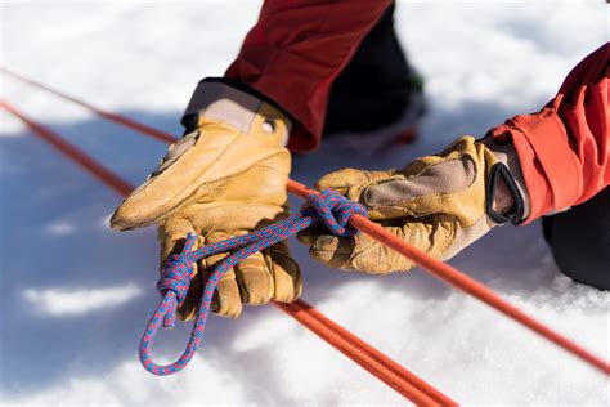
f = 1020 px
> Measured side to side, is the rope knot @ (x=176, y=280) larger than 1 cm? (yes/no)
Yes.
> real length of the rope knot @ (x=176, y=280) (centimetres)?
8.5 cm.
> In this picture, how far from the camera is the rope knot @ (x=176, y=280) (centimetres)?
90.8 cm.
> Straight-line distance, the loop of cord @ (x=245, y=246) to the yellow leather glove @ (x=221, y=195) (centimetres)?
10.4 cm.
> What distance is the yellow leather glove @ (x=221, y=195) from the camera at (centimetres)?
103.8 cm.
